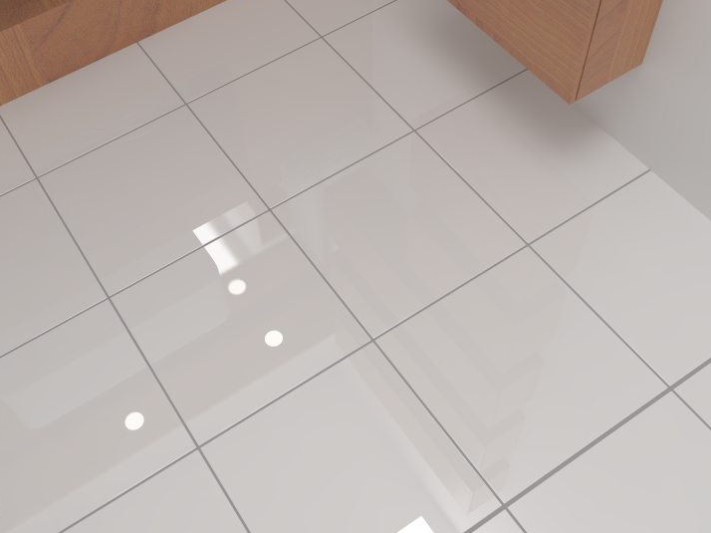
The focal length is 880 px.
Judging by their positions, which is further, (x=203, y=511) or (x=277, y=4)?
(x=277, y=4)

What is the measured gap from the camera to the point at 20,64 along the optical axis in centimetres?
175

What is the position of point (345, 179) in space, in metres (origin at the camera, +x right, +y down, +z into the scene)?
(-0.02, -0.16, 1.67)

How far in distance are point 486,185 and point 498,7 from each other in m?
0.32

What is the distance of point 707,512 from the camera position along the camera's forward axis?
4.32 ft

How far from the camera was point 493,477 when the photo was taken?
1.35 meters

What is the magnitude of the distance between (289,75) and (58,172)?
0.51 m

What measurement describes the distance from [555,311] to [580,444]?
23 cm

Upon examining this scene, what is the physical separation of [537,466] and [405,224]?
0.49 m

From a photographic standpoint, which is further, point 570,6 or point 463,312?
point 463,312

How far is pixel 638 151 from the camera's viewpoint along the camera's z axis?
1.66m

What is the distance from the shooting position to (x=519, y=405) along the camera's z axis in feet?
4.63

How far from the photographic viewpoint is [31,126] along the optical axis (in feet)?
5.79

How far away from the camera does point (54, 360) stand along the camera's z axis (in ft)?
4.82

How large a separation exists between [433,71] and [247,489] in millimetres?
937

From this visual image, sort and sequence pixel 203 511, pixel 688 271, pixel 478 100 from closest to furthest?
1. pixel 203 511
2. pixel 688 271
3. pixel 478 100

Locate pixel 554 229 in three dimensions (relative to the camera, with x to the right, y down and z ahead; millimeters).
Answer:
(353, -66, 1594)

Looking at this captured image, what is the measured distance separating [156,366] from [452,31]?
955 millimetres

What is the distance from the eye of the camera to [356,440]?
1.38 meters

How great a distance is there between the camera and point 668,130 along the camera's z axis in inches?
61.6

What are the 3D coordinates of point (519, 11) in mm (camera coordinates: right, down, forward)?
(272, -424, 1470)

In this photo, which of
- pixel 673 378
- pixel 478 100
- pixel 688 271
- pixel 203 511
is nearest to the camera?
pixel 203 511

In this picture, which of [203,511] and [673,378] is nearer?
[203,511]
